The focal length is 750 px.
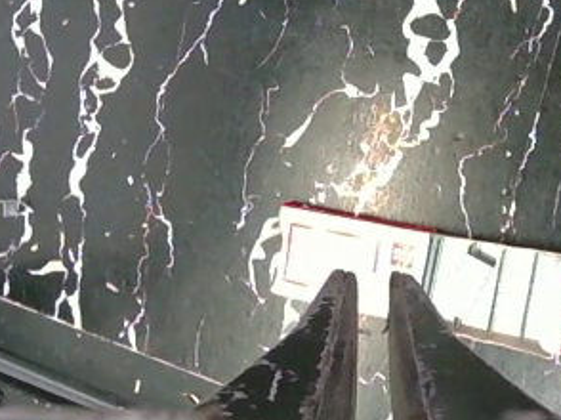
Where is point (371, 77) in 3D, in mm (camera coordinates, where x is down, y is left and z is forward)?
(-57, -39, 318)

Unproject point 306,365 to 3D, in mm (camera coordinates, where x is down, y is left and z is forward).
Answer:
(20, -4, 98)

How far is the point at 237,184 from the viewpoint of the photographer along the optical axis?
350mm

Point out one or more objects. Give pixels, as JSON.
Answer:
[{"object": "small red-white-grey box", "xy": [424, 277]}]

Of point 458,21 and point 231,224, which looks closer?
point 458,21

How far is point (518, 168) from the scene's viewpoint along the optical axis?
0.29m

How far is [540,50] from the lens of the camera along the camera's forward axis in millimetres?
287

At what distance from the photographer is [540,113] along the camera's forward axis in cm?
28.8

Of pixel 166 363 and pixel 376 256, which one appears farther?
pixel 166 363

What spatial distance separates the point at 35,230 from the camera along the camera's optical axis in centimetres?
40.1

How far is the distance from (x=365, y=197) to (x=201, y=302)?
97 mm

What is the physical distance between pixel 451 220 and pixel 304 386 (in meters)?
0.23

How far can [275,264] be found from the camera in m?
0.34

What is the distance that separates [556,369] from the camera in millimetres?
293

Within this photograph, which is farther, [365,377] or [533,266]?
[365,377]

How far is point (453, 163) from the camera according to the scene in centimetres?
30.5

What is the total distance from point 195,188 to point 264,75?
63 millimetres

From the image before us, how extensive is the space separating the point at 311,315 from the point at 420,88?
210 mm
